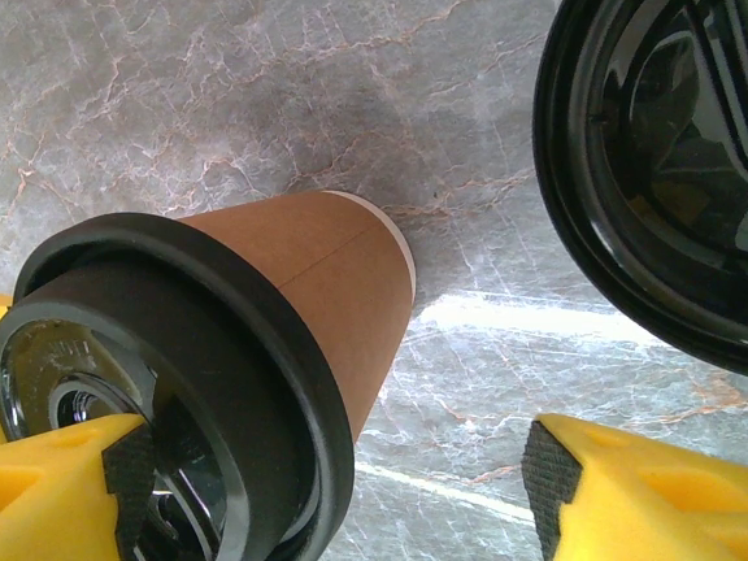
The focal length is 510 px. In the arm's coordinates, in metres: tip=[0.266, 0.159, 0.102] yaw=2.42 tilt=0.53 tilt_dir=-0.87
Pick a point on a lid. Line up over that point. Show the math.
Lid: at (642, 99)
Going straight down, the gripper lands at: (341, 434)
Offset right in the image ≈ 0.037 m
Offset up in the image ≈ 0.058 m
Image right, in the arm's axes = (cos(yaw), sin(yaw)) = (cos(2.42), sin(2.42)) = (-0.751, 0.661)
Image up, in the arm's axes = (-sin(yaw), cos(yaw)) = (-0.661, -0.751)
Move = offset right * image right + offset up * image up = 0.037 * (-0.751, 0.661) + 0.058 * (-0.661, -0.751) = (-0.066, -0.019) m
Goal = tip + move = (0.266, 0.159) + (-0.066, -0.019) = (0.200, 0.140) m
Distance to move = sqrt((-0.066)^2 + (-0.019)^2) = 0.069 m
Lined up before the move (within 0.02 m)? 0.069 >= 0.02, so no
